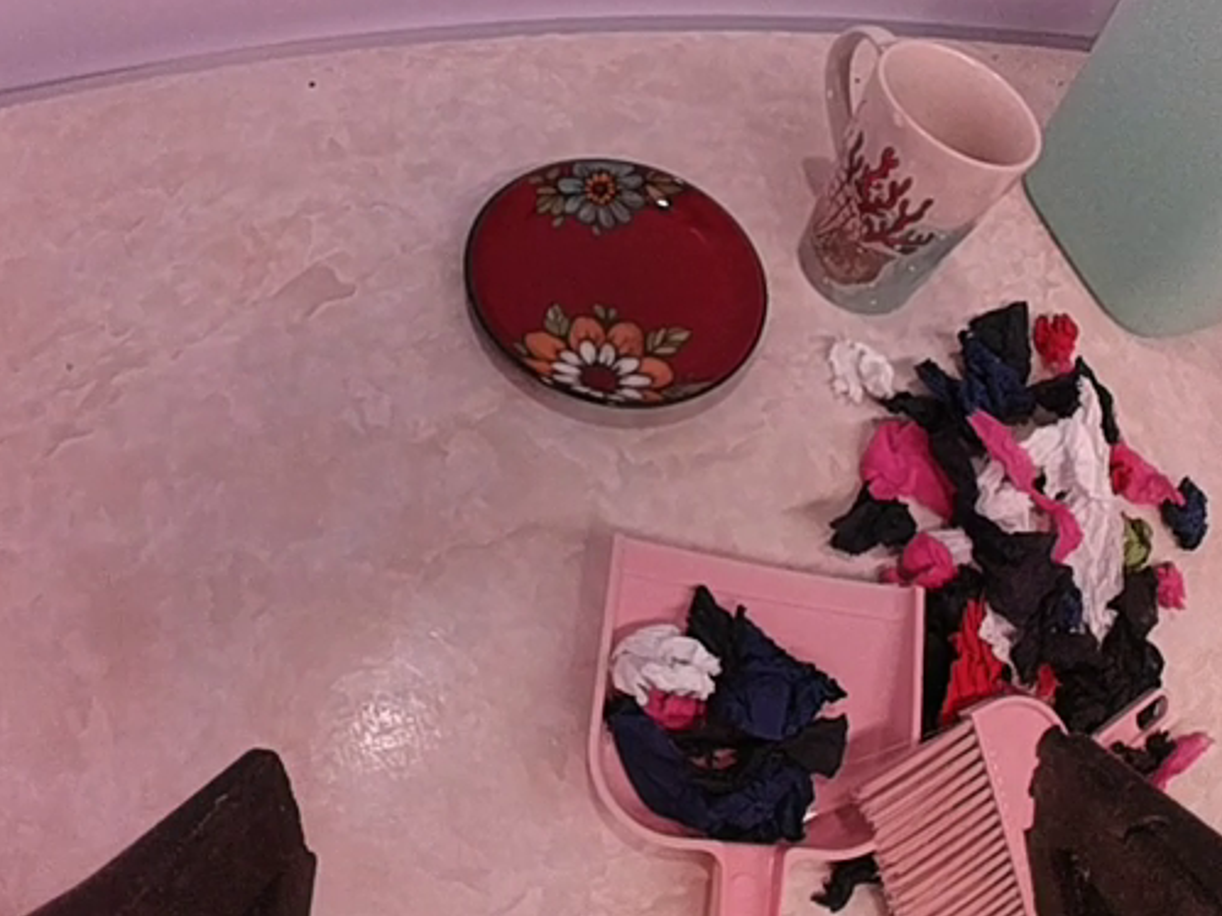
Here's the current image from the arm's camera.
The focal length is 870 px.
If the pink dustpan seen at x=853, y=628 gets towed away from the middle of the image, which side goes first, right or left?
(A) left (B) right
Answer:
B
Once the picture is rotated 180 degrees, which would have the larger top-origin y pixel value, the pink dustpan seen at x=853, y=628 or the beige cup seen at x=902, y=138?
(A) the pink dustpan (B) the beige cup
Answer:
B
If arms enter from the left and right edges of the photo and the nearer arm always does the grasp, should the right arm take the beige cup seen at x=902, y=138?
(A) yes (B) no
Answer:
A
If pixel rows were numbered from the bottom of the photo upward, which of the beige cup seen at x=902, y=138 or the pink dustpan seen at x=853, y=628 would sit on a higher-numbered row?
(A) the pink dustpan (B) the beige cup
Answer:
B
